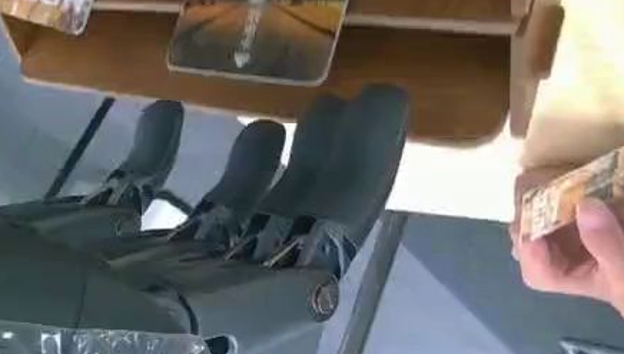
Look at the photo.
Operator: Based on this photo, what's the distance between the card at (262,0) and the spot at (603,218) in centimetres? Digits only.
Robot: 28.8
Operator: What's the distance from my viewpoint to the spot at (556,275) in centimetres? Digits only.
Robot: 42.1
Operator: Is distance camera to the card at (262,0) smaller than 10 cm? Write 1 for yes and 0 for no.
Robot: 0
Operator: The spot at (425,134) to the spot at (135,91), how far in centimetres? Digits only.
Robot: 10.8
